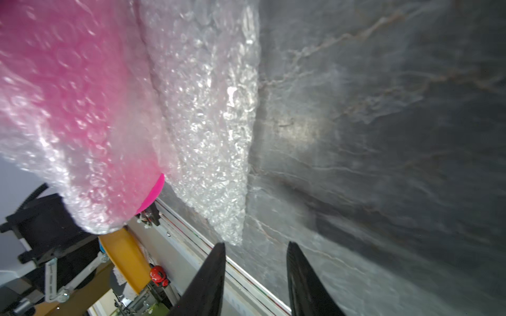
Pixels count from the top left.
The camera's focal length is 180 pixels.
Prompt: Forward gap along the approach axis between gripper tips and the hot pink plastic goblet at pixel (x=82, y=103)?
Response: 2.4 cm

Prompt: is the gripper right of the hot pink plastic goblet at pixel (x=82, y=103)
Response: yes

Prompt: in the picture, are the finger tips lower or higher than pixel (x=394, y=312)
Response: higher

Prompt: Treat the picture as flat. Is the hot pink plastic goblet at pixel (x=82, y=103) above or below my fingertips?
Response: above

